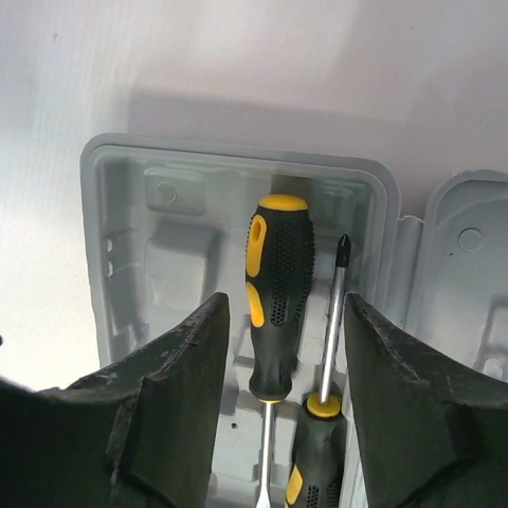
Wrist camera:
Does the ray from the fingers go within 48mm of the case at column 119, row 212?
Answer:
Nope
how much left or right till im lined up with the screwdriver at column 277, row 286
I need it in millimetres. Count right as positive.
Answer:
-3
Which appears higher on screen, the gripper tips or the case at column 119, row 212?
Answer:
The case at column 119, row 212
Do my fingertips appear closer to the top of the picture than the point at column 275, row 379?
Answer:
Yep
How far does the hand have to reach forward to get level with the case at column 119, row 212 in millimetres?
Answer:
41
